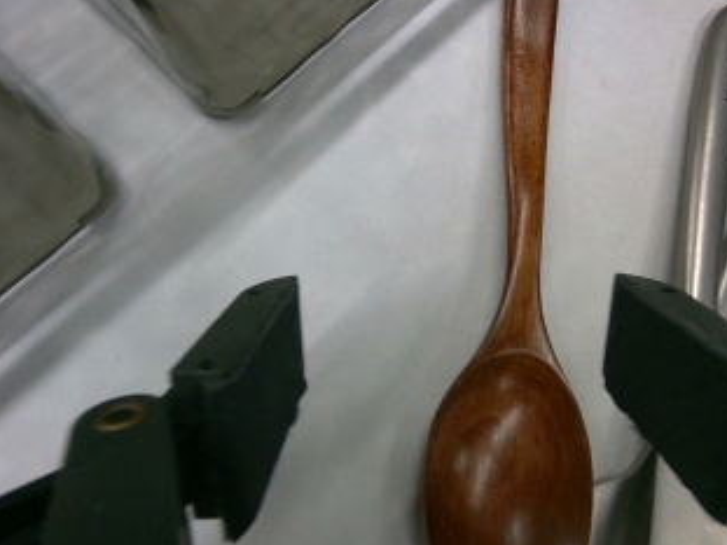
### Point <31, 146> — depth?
10.5 cm

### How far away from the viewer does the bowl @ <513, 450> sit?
11.3 cm

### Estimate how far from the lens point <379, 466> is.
12.9 cm

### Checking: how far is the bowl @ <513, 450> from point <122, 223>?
11.4 cm

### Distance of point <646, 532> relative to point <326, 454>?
8.5 cm

